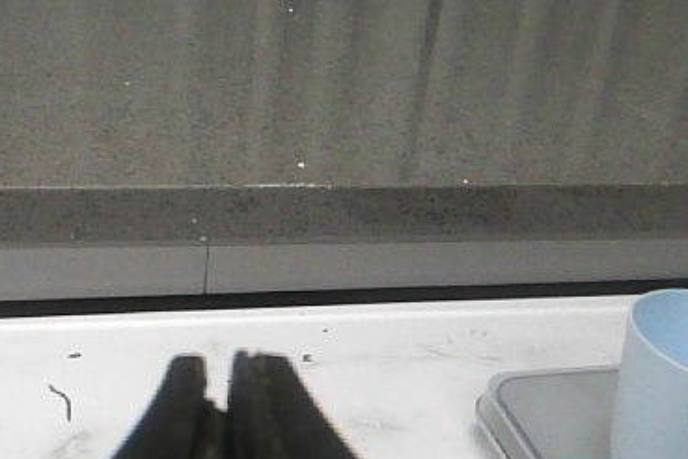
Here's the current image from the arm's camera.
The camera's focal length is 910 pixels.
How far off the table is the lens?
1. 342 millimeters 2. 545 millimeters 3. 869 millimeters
1
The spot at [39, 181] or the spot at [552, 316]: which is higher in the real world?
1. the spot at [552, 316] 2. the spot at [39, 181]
2
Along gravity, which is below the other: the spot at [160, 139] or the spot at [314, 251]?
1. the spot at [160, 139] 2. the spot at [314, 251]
2
